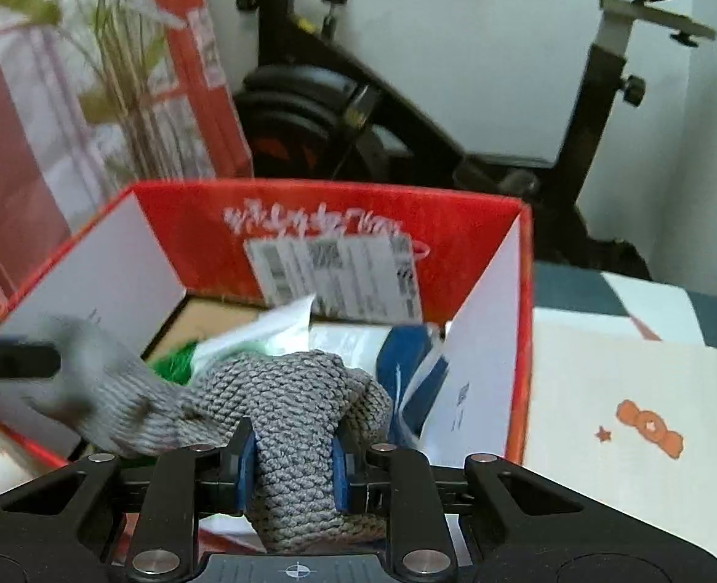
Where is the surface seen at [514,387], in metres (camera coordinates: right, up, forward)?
(0.062, -0.036, 0.170)

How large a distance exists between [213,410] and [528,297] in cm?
14.4

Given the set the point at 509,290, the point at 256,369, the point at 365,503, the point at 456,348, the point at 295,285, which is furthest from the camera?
the point at 295,285

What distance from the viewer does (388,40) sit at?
3.078 feet

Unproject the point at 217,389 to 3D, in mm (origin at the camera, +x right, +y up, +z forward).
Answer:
(-43, -30, 133)

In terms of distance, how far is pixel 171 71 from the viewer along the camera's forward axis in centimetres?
60.8

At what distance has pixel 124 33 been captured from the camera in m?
0.50

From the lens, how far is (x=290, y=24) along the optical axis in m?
0.72

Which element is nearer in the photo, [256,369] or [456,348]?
[256,369]

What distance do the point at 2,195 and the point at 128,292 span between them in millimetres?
262

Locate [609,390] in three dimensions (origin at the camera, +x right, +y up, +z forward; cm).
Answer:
(18.8, -6.8, 29.8)

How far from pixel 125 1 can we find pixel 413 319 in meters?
0.58

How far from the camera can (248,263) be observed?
13.74 inches

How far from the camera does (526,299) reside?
20.0 cm

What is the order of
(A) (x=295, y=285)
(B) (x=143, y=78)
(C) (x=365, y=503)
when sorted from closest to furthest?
(C) (x=365, y=503), (A) (x=295, y=285), (B) (x=143, y=78)

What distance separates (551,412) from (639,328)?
0.13m

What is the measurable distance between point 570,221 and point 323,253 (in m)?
0.64

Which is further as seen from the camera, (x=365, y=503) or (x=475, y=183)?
(x=475, y=183)

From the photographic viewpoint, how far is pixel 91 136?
509 mm

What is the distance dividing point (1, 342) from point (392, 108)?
0.76 meters

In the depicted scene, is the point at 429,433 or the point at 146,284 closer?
the point at 429,433

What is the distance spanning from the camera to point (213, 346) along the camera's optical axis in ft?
1.02

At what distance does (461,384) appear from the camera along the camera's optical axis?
0.781ft
